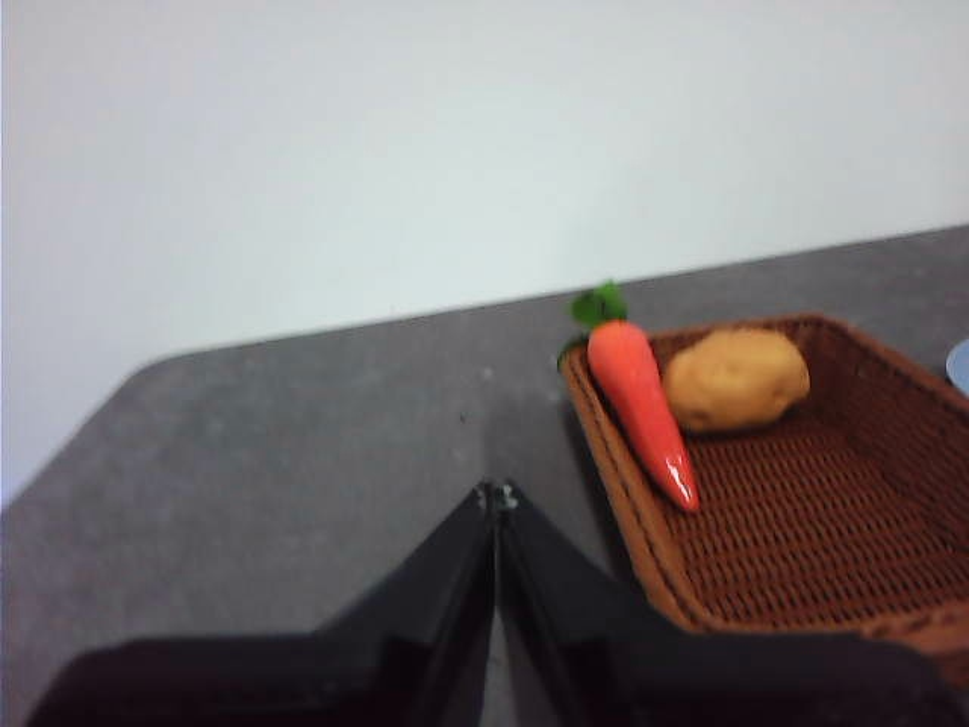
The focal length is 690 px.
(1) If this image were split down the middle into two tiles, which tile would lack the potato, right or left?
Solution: left
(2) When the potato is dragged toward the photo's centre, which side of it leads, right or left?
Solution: left
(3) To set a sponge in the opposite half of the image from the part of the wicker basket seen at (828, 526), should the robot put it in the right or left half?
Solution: left
